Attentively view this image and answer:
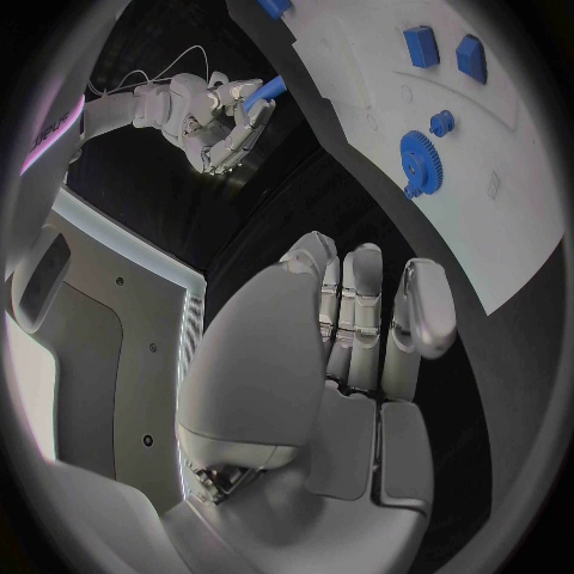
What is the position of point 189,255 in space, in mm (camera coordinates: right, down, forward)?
(-979, -253, 1391)

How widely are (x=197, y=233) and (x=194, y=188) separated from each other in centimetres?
36.9

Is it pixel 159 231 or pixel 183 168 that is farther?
pixel 159 231

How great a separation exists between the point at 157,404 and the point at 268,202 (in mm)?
1596

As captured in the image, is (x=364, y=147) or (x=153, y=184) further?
(x=153, y=184)

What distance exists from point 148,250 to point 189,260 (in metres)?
0.419

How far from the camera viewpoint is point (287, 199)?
1013 mm

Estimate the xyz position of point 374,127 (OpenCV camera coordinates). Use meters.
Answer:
(0.122, -0.180, 0.161)

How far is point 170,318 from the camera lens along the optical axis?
3.854 feet

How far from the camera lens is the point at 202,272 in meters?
1.550

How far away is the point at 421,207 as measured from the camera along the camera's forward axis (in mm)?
162

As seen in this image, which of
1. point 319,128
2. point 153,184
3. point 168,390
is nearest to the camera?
point 319,128

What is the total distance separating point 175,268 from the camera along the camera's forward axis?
1287 millimetres

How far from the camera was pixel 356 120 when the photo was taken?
19.1cm

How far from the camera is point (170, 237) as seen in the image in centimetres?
117.8

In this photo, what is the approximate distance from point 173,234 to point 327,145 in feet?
4.428

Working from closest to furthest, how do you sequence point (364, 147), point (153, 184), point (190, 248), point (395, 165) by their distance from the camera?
1. point (395, 165)
2. point (364, 147)
3. point (153, 184)
4. point (190, 248)

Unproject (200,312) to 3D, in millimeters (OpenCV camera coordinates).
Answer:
(-859, 201, 1407)

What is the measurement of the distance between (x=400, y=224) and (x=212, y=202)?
1226 millimetres

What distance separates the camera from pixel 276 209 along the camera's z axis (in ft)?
3.436

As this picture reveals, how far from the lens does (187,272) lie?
1.388m

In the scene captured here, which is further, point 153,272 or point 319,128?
point 153,272

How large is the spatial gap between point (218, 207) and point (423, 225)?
4.220 ft
